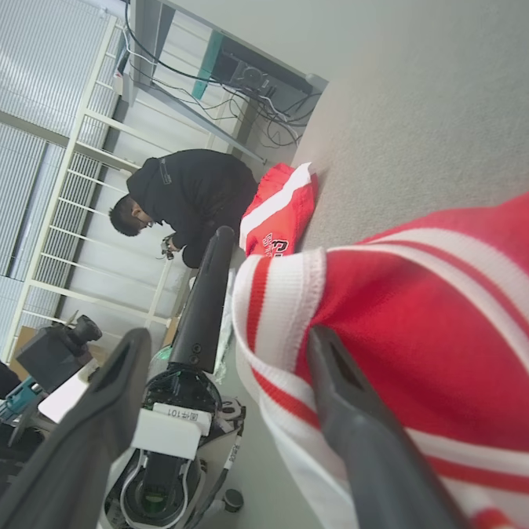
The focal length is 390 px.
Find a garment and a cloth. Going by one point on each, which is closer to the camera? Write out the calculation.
Garment: at (191, 187), depth ≈ 198.2 cm
Cloth: at (279, 213), depth ≈ 47.3 cm
Comparison: 47.3 < 198.2
Closer: cloth
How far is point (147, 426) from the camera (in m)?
0.188
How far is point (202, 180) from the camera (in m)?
1.984
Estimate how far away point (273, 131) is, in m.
2.132
